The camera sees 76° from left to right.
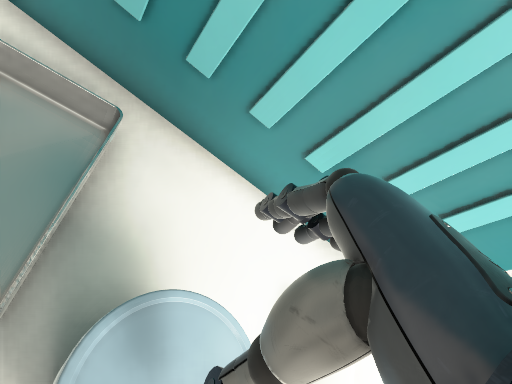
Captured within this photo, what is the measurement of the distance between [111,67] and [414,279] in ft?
1.223

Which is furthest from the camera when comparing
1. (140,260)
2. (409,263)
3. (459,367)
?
(140,260)

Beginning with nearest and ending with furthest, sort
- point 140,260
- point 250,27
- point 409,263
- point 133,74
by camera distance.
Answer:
point 409,263, point 250,27, point 140,260, point 133,74

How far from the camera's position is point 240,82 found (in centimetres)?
32.1

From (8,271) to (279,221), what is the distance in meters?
0.204

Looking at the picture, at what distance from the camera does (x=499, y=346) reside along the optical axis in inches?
2.52

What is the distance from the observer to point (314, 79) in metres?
0.289

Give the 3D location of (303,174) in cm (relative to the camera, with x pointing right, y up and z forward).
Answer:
(5.5, 2.0, 38.4)

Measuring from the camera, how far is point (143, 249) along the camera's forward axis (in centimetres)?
30.9

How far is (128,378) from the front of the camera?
0.167 meters

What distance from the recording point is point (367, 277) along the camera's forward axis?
0.093 meters

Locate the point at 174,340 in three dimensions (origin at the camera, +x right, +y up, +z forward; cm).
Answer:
(-4.6, -8.4, 18.7)

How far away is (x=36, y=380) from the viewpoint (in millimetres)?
229

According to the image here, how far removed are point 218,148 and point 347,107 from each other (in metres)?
0.160

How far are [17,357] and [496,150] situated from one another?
406 millimetres

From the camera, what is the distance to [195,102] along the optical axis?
14.02 inches

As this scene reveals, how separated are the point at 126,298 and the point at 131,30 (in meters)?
0.249

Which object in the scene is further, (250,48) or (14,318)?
(250,48)

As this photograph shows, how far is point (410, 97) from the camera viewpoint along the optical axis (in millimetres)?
275

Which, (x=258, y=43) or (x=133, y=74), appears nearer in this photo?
(x=258, y=43)

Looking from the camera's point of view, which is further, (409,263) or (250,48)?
(250,48)

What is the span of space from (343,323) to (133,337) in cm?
13.0

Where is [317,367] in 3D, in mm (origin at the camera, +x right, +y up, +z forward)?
(18, -53, 99)
